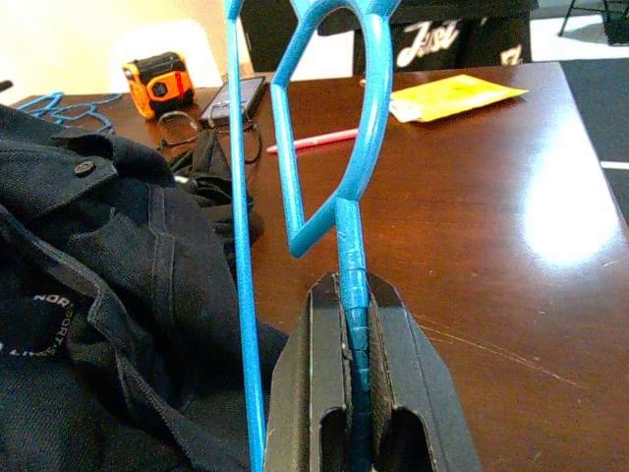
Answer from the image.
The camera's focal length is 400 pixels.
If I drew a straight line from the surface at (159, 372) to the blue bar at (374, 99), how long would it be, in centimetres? 16.3
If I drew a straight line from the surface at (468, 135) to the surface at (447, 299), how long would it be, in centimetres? 23.3
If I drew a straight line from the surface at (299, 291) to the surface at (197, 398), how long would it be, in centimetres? 10.3
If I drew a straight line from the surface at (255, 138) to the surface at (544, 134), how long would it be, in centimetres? 32.0
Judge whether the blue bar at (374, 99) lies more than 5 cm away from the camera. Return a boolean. true
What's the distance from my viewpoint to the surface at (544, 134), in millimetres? 398
